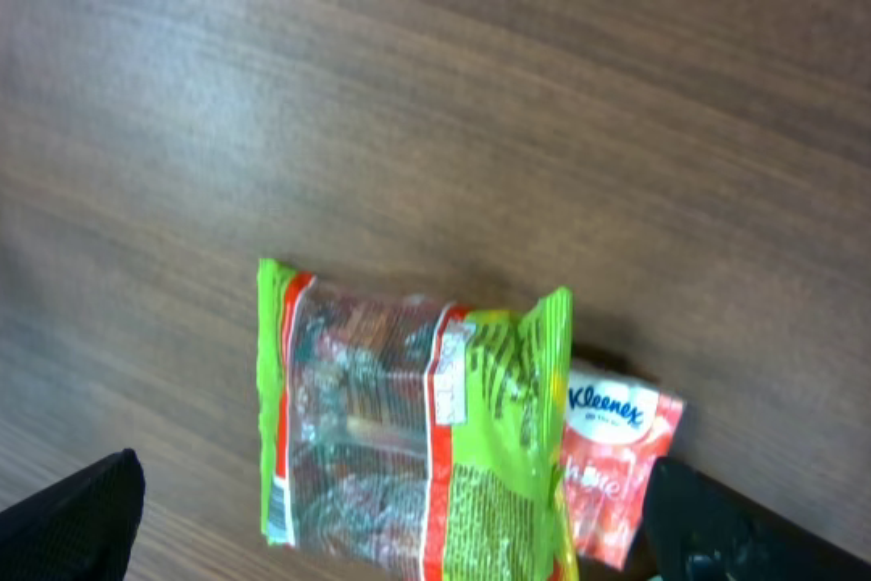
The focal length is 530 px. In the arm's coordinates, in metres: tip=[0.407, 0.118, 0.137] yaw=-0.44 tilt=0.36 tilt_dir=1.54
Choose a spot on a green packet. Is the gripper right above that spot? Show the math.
Green packet: pixel (415, 381)
Spot straight below the gripper: (436, 355)
Offset right in the image ≈ -0.007 m
Offset up in the image ≈ -0.010 m
Image right, in the arm's axes = (cos(yaw), sin(yaw)) = (cos(-0.44), sin(-0.44)) = (0.905, -0.426)
Image up, in the arm's axes = (-sin(yaw), cos(yaw)) = (0.426, 0.905)
Move = offset right × image right + offset up × image up = -0.007 × (0.905, -0.426) + (-0.010) × (0.426, 0.905) = (-0.011, -0.006) m
Target = tip + move = (0.407, 0.118) + (-0.011, -0.006) = (0.396, 0.112) m
Distance to move = √((-0.011)² + (-0.006)²) = 0.013 m
Lined up (within 0.02 m)? 0.013 < 0.02, so yes
